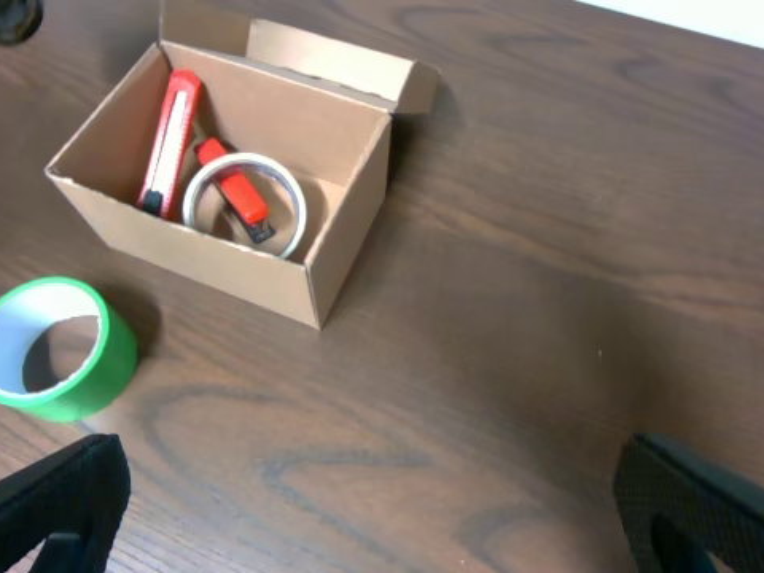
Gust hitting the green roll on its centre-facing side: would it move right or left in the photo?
Left
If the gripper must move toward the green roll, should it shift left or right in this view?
Left
